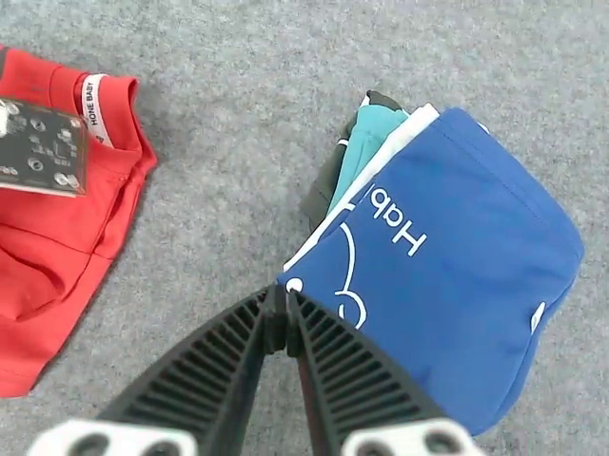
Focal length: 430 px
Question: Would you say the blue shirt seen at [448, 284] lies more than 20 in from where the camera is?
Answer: no

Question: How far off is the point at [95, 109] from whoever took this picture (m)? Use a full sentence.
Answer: The distance from the camera to the point at [95, 109] is 0.270 m.

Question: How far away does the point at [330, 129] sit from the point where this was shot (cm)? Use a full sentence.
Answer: Measured from the camera, the point at [330, 129] is 34.8 cm away.

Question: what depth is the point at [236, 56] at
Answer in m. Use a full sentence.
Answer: The distance between the lens and the point at [236, 56] is 0.336 m.

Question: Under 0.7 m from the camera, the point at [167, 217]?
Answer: yes

